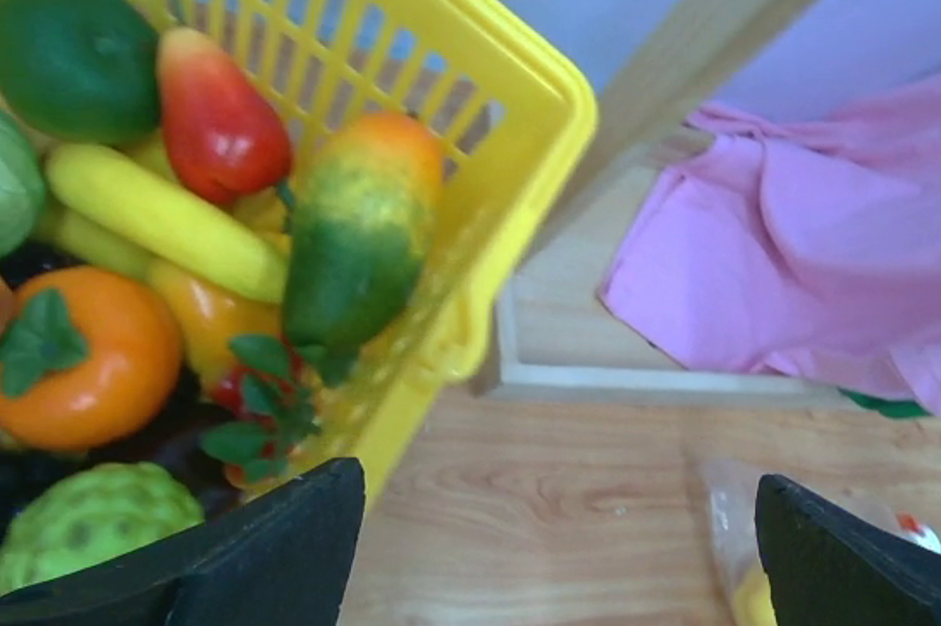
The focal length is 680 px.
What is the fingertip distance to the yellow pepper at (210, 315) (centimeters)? Approx. 26.6 centimeters
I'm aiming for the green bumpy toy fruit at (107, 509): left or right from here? Left
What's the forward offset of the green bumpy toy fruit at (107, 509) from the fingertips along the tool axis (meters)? Approx. 0.048 meters
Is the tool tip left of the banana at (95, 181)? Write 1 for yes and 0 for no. 0
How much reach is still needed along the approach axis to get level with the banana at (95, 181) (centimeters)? Approx. 19.4 centimeters
